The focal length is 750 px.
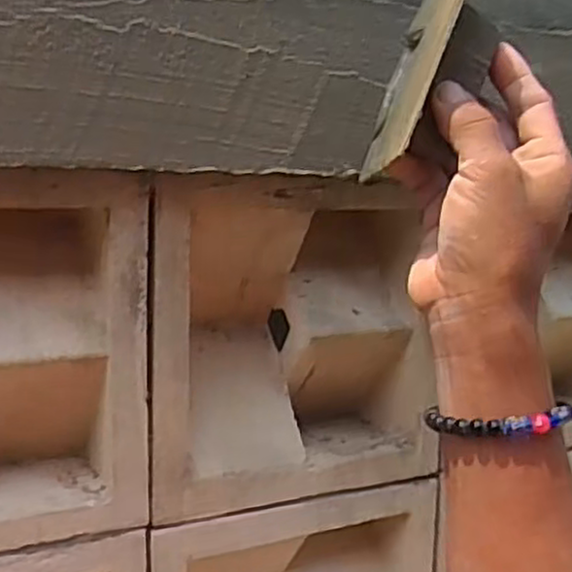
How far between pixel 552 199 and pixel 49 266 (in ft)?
0.888

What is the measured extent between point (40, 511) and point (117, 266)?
135 mm

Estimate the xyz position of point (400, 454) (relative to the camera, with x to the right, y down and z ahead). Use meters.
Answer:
(0.076, 0.112, 0.497)

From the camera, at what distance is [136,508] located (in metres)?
0.420

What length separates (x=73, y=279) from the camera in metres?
0.425

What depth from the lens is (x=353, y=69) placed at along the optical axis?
1.389 feet

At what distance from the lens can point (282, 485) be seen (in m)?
0.461

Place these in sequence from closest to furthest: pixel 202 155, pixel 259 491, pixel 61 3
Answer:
pixel 61 3, pixel 202 155, pixel 259 491

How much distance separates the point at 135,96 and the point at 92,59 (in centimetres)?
2.7

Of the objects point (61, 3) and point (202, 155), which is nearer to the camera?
point (61, 3)

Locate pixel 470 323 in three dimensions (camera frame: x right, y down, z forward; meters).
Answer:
(0.081, 0.017, 0.325)

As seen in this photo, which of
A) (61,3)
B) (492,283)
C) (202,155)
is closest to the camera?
(492,283)

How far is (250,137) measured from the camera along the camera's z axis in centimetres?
40.3

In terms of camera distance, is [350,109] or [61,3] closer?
[61,3]

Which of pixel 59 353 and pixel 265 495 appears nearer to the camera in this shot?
pixel 59 353

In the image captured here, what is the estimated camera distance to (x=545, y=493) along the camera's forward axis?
0.322m

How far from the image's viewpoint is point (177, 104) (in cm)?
38.4

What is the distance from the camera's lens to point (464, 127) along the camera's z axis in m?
0.338

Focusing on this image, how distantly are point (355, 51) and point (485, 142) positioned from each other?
12.6 centimetres

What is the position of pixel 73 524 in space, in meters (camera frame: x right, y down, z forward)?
(-0.114, 0.128, 0.405)

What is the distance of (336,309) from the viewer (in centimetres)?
47.9

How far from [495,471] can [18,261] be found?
27.4cm

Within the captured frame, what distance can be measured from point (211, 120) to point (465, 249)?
0.155 metres
